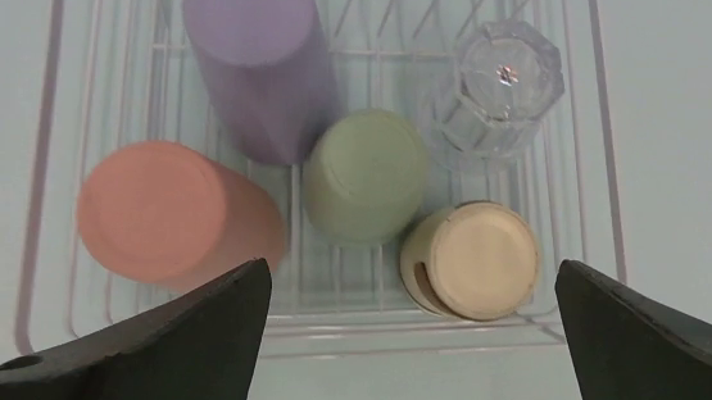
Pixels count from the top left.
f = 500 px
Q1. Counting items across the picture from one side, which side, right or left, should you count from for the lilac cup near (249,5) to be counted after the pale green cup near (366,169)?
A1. right

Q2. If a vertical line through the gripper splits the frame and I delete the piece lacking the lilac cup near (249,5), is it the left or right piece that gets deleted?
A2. right

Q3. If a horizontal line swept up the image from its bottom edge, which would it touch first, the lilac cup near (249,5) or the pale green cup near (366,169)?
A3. the pale green cup

